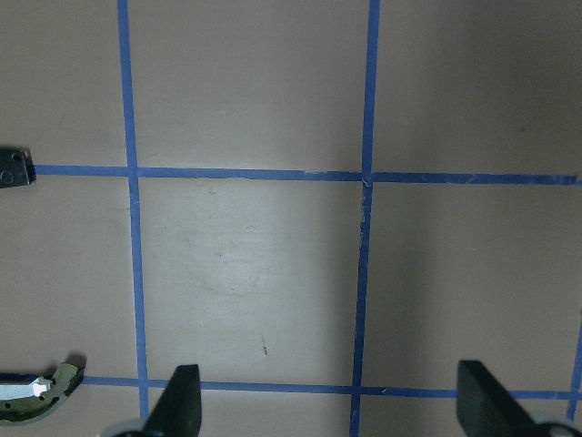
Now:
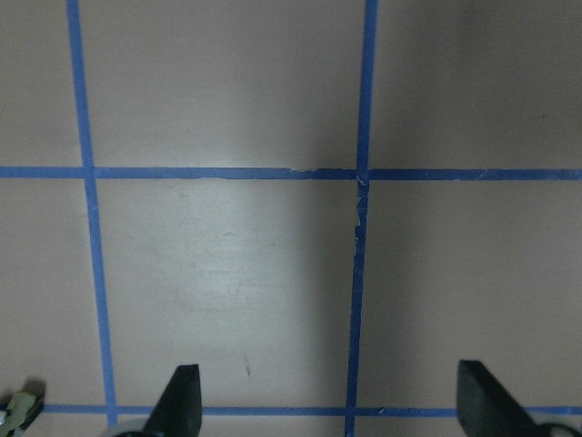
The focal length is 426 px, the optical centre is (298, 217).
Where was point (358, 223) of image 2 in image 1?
[363, 219]
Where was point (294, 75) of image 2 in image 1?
[309, 91]
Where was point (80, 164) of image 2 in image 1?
[125, 164]
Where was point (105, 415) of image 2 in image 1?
[136, 388]
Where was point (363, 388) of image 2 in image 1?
[366, 368]
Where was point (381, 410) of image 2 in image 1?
[384, 389]
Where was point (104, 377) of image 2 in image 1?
[137, 353]
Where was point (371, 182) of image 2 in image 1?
[374, 184]
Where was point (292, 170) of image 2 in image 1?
[306, 172]
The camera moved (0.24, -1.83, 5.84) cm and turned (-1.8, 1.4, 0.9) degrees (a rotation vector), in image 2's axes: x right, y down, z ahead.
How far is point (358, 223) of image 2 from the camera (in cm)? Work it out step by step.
Match in image 1: (363, 219)
Lens distortion: small
Corrected for the turn = (363, 219) rotated by (1.8, -1.4, -0.9) degrees = (352, 205)
Parallax in y = 205 - 223 = -18 px
Pixels from centre = 205 - 217 = -12 px
Depth = (focal length * move down - pixels from centre * move ahead) / parallax = (426 * (-1.83) - (-12) * 5.84) / (-18) = (-779.58 - (-70.08)) / (-18) = -709.5 / (-18) = 39.4 cm
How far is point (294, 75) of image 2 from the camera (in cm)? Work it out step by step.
Match in image 1: (309, 91)
Lens distortion: small
Corrected for the turn = (309, 91) rotated by (1.8, -1.4, -0.9) degrees = (297, 76)
Parallax in x = 297 - 294 = 3 px, too small to triangulate
Depth by eye ~ 34.8 cm
